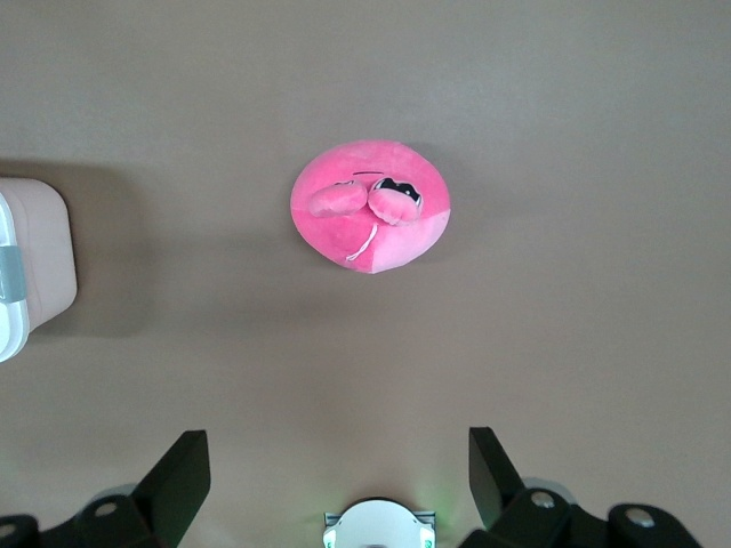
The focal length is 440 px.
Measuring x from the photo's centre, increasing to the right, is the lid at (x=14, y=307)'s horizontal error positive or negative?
Negative

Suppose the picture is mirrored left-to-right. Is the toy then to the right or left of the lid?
Left

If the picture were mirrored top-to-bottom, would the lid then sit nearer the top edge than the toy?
Yes

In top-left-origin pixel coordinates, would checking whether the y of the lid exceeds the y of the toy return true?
Yes

